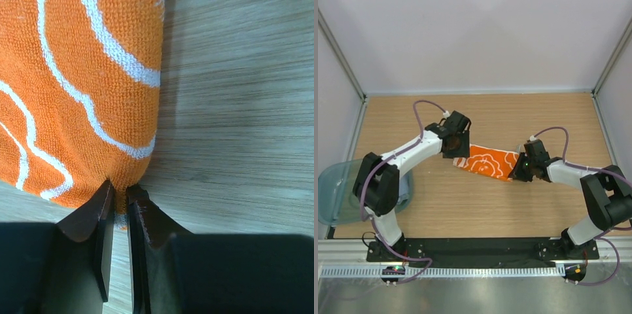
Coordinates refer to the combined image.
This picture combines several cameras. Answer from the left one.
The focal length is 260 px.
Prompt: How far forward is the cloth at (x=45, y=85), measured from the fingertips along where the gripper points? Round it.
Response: Approximately 3 cm.

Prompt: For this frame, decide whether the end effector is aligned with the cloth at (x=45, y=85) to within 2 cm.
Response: No

